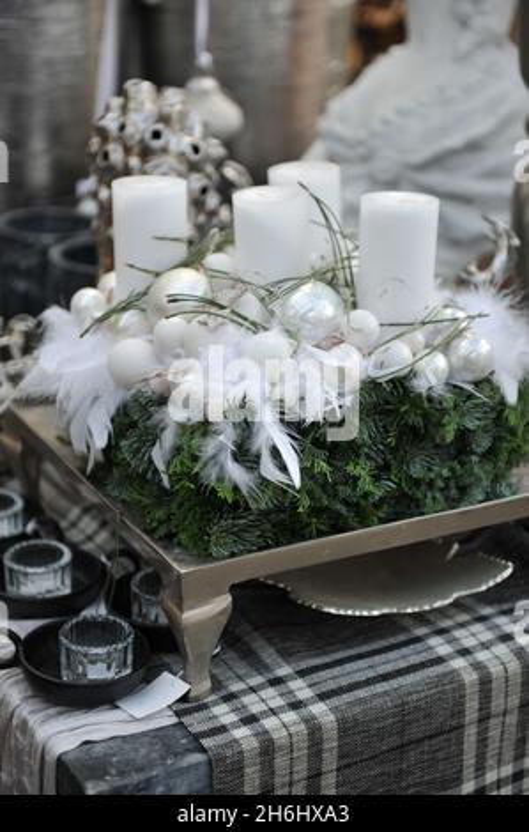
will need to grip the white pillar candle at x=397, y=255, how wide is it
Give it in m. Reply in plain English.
That'd be about 0.07 m.
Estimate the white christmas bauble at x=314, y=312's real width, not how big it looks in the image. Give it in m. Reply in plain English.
0.06 m wide.
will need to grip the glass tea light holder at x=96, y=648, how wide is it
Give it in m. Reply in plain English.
I'd say 0.06 m.
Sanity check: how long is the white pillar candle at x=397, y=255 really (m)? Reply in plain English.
close to 0.11 m
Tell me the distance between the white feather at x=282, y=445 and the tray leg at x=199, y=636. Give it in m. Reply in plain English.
It comes to 0.17 m.
